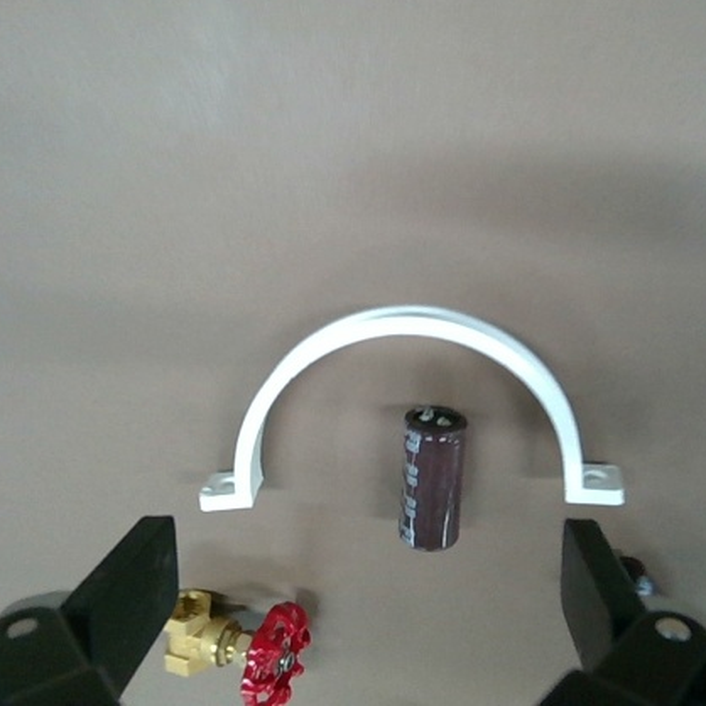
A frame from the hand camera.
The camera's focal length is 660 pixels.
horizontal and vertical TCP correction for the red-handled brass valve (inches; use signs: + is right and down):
(-2.6, 4.4)
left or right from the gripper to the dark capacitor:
right
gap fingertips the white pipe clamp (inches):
5.3
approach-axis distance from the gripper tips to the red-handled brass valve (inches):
5.4
